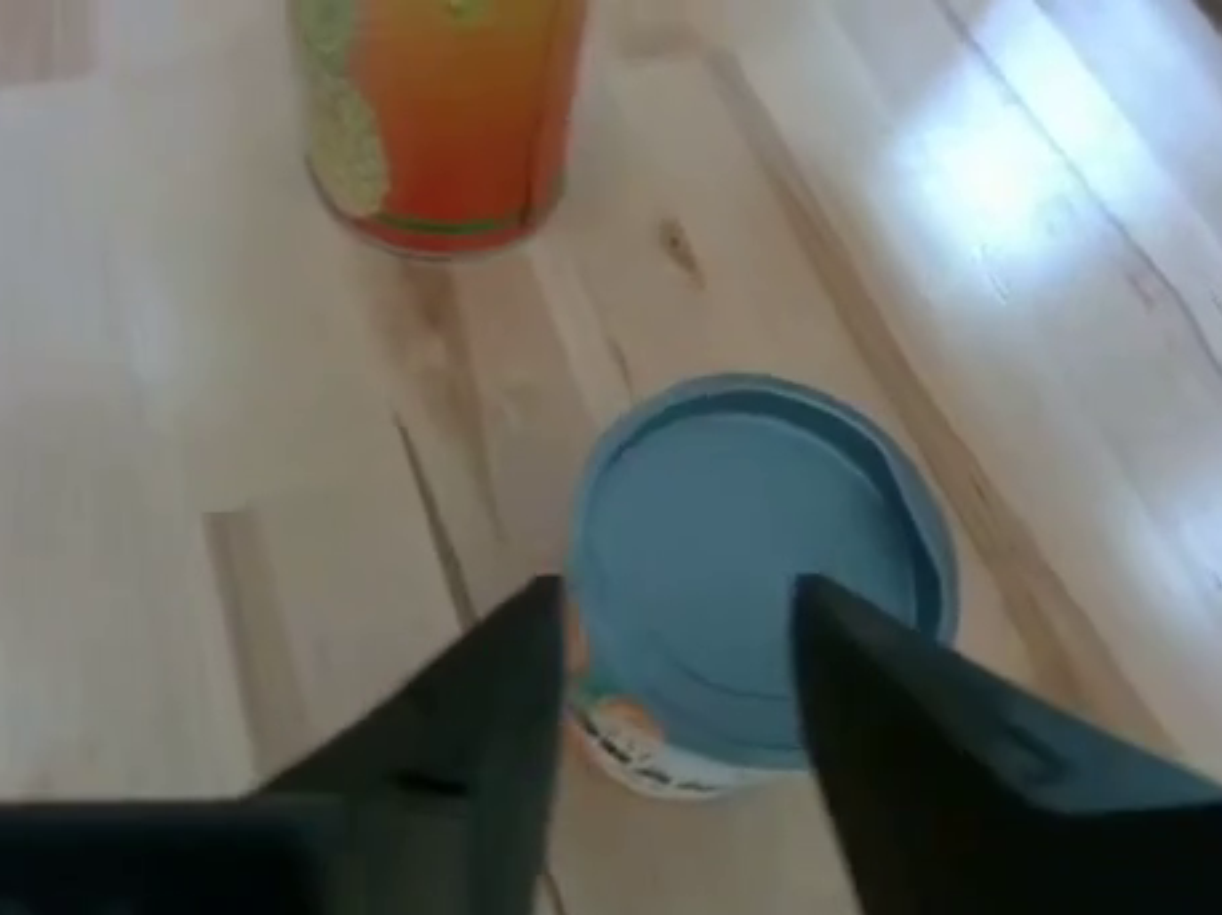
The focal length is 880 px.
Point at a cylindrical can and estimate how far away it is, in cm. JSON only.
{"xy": [436, 76], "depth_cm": 16.8}
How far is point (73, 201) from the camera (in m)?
0.209
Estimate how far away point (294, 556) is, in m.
0.181
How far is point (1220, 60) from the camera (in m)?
0.325
